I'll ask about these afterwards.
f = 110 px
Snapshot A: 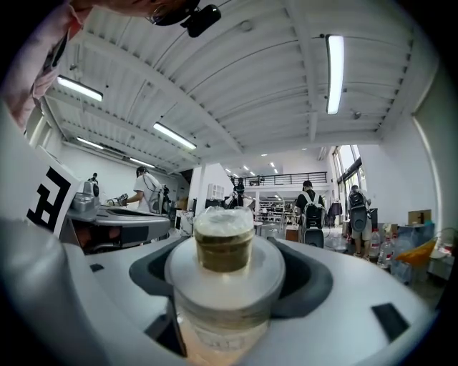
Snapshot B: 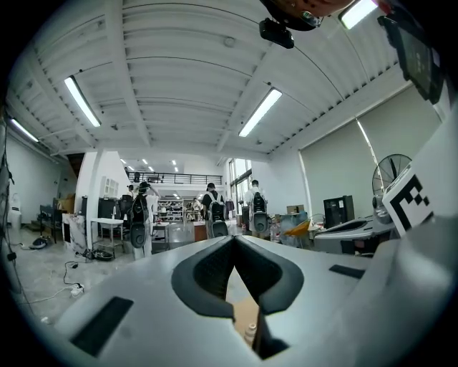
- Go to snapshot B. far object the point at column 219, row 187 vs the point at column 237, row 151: the point at column 219, row 187
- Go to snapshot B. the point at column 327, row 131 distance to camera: 1.8 m
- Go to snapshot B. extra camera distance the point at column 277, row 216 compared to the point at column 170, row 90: 1.7 m
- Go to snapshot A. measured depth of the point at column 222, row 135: 2.3 m
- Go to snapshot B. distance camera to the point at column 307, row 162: 2.5 m
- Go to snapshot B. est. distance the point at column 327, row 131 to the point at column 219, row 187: 5.0 m
